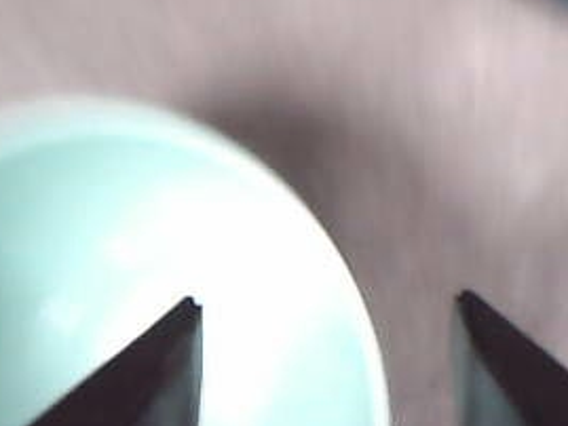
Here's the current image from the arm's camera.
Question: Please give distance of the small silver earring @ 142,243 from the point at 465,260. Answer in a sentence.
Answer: I can't see the small silver earring here.

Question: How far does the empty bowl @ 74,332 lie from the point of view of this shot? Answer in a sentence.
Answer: The camera is 246 mm from the empty bowl @ 74,332.

